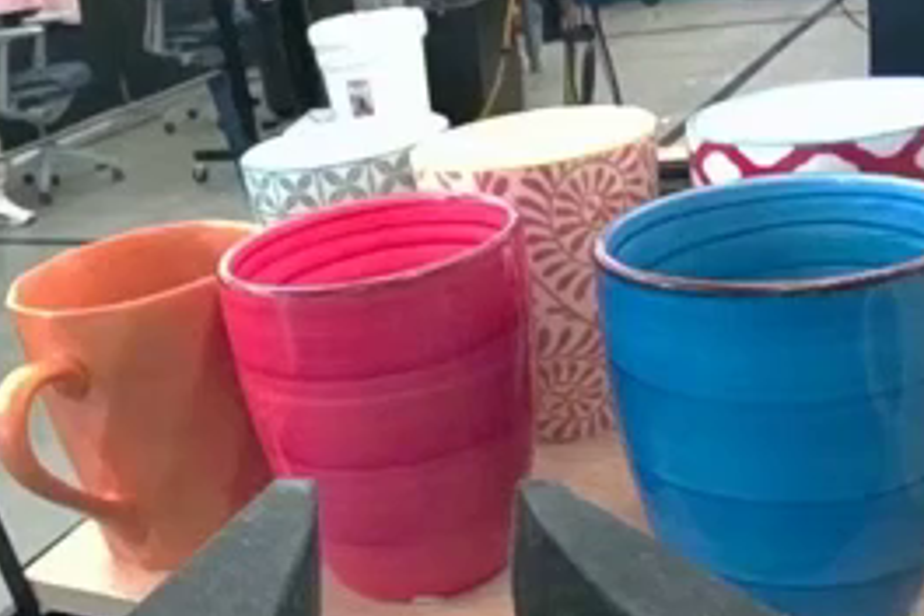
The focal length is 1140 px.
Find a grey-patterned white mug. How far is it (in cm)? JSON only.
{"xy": [330, 162], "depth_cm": 42.2}
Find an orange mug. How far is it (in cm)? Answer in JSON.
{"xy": [183, 418], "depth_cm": 34.5}
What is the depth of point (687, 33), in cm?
391.3
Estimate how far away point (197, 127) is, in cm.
529.6
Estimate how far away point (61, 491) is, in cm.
34.4
